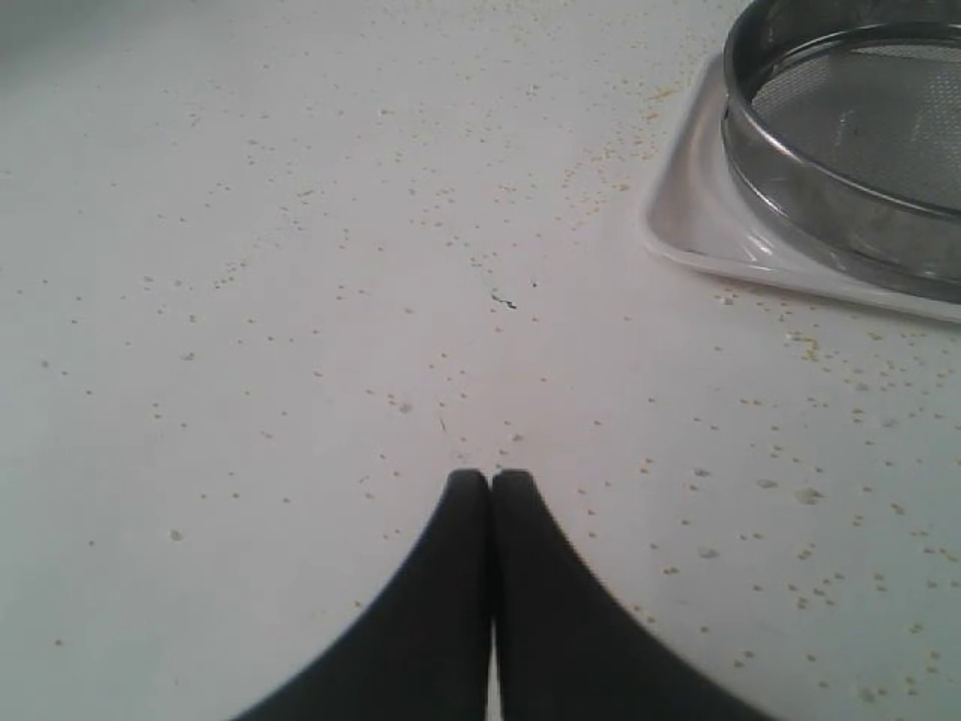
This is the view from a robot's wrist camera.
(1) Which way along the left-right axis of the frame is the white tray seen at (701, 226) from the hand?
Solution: right
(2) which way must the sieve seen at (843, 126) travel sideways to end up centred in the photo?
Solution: left
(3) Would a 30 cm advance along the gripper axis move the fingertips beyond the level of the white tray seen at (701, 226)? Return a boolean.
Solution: true
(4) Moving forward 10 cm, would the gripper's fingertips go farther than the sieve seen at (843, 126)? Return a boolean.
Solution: false
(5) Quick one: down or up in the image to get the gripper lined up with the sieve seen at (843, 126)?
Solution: up
